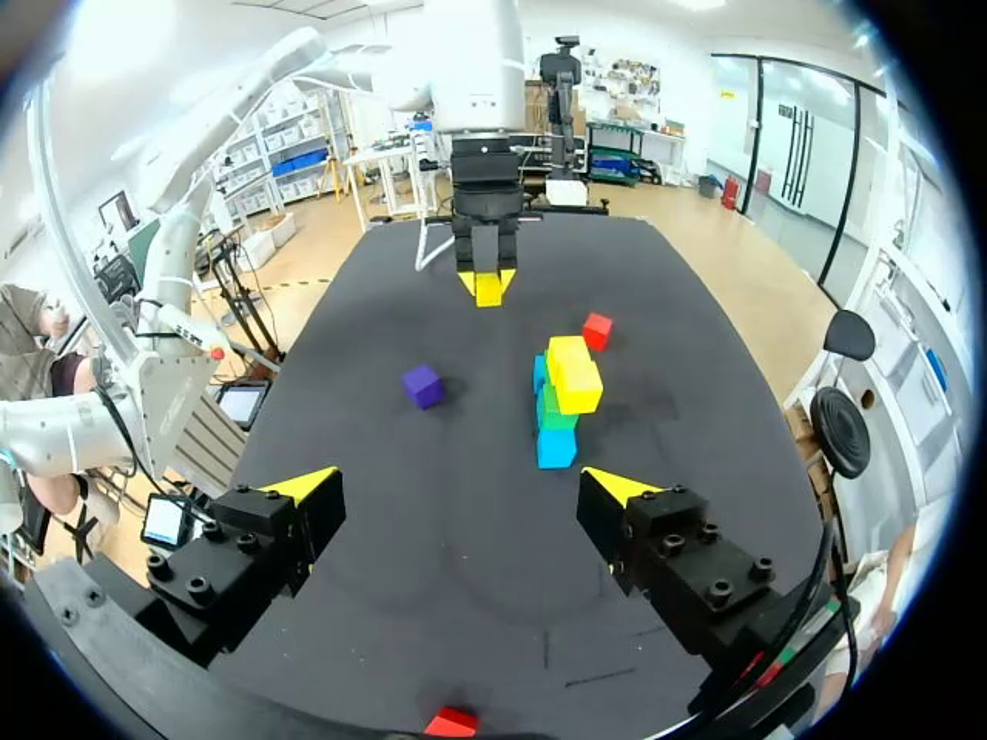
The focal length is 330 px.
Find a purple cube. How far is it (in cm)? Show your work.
Position in the image: (423, 384)
Opposite edges: (415, 369), (433, 405)
Size in pixels = √((433 − 415)² + (405 − 369)²) = 40 px
True size ≈ 4.2 cm
Distance from the camera = focal length × true size ÷ size in pixels = 330 × 4.2 ÷ 40 = 34.6 cm
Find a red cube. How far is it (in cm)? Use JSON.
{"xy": [597, 327], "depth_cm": 37.1}
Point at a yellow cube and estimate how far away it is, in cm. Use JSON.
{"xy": [488, 284], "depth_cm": 40.5}
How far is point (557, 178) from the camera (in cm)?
228.8
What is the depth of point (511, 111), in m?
0.245
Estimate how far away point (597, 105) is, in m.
2.978
